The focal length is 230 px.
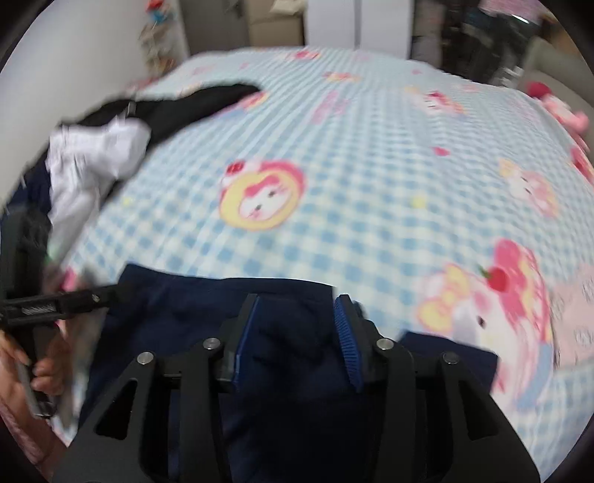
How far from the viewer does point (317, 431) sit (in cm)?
11.6

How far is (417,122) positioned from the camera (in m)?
0.371

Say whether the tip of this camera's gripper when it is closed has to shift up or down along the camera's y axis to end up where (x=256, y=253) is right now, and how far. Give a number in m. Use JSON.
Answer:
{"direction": "up", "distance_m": 0.026}

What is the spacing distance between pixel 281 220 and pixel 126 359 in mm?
213

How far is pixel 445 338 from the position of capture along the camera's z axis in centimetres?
14.6

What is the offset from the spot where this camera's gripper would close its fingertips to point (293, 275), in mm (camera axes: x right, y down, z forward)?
(-3, -8, 65)

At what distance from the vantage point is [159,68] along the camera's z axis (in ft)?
5.032

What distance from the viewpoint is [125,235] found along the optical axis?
225 millimetres

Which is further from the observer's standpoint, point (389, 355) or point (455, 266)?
point (455, 266)

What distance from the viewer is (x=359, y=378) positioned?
6.6cm

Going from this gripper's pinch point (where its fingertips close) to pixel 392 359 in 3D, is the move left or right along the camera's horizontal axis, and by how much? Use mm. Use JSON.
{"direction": "right", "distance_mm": 33}

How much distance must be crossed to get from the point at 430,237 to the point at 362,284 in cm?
9.7

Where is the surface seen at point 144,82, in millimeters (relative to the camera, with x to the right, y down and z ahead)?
(-1519, -1620, 1489)

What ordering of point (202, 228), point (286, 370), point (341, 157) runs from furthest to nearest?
point (341, 157) > point (202, 228) > point (286, 370)

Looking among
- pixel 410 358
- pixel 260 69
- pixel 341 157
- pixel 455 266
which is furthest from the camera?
pixel 260 69

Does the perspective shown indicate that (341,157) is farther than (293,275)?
Yes

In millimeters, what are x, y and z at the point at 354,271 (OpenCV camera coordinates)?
(52, 25, 194)

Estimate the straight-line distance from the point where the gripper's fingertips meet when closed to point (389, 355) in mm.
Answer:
69

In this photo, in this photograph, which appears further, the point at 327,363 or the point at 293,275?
the point at 293,275

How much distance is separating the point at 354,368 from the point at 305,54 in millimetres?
1126

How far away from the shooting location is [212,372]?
6.4cm

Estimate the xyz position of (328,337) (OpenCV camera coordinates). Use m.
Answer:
(0.025, 0.070, 0.157)

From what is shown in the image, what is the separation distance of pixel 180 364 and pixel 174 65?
291.0 cm

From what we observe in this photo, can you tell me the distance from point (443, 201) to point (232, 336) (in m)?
0.277

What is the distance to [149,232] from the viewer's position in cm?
23.4

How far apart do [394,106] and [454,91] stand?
0.404m

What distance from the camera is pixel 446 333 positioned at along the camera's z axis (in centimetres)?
15.3
